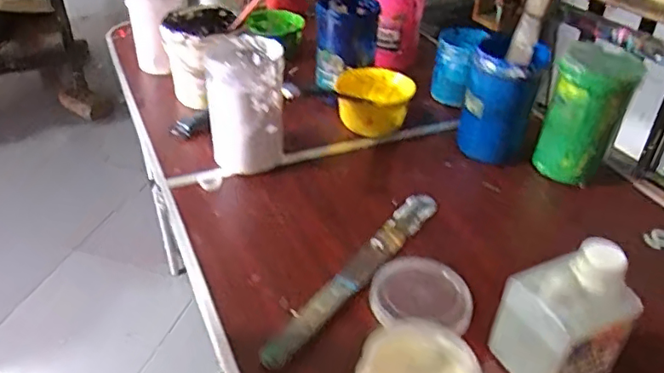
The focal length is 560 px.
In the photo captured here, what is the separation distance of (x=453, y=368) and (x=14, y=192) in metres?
1.865

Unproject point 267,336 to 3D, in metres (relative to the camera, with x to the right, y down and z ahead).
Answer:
(-0.059, 0.137, 0.510)

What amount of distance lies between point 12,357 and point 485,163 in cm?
118.7

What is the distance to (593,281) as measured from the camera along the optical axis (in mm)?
446

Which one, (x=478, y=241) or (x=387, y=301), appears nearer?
(x=387, y=301)

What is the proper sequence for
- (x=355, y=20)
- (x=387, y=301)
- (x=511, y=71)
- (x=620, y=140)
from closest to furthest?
1. (x=387, y=301)
2. (x=511, y=71)
3. (x=355, y=20)
4. (x=620, y=140)

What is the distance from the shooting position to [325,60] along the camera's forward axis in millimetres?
837

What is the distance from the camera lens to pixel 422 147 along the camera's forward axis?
78.9cm

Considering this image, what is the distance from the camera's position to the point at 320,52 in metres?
0.843

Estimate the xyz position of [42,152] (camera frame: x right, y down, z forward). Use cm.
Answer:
(-100.4, -11.6, 194.0)

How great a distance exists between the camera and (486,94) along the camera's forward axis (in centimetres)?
73.8

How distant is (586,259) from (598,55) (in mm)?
347

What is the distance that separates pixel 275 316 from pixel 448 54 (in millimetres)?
496

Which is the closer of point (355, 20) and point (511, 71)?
point (511, 71)

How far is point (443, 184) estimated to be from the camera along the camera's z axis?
729 millimetres

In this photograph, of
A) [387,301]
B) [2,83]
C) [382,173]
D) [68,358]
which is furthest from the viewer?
[2,83]

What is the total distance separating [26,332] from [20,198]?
626 millimetres

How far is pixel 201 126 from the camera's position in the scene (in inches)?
31.06

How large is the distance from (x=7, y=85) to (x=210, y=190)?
1.882 m

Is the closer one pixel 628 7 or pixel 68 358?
pixel 628 7

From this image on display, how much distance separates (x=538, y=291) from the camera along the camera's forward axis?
457mm

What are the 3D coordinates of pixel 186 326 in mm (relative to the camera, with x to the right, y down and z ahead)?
(-342, 330, 1319)

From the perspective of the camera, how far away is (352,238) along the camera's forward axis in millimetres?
630
